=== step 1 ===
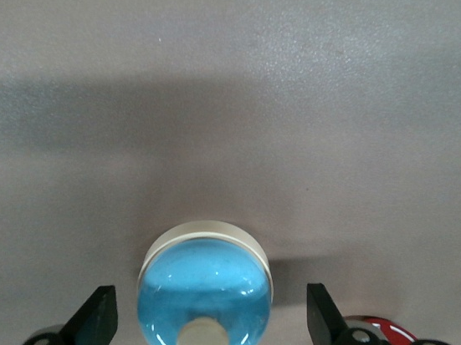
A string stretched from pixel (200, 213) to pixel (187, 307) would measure four centimetres.
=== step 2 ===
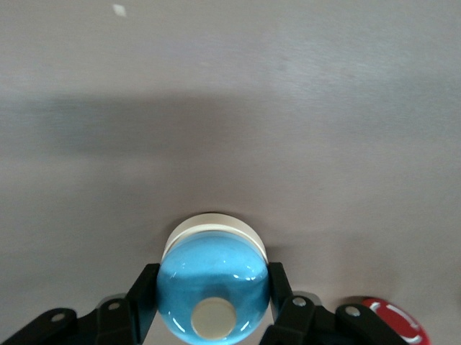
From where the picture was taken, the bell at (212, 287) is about twelve centimetres away.
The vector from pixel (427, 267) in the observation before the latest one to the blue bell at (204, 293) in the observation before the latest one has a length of twelve centimetres.
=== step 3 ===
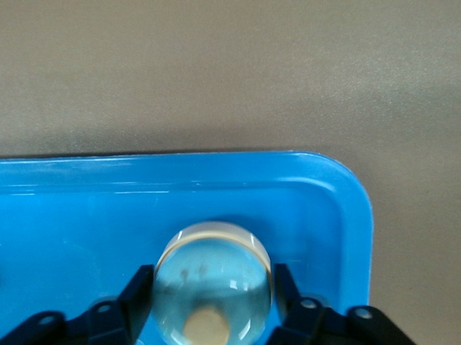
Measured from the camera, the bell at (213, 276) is twelve centimetres away.
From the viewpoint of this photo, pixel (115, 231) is seventeen centimetres away.
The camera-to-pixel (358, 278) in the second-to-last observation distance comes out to seventeen centimetres.
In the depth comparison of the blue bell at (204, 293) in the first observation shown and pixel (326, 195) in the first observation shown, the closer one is the blue bell at (204, 293) in the first observation shown.
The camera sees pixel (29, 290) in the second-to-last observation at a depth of sixteen centimetres.
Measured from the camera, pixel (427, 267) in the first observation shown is sixteen centimetres away.
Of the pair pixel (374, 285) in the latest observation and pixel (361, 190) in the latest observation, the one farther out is pixel (374, 285) in the latest observation.
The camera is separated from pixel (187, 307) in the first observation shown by twelve centimetres.
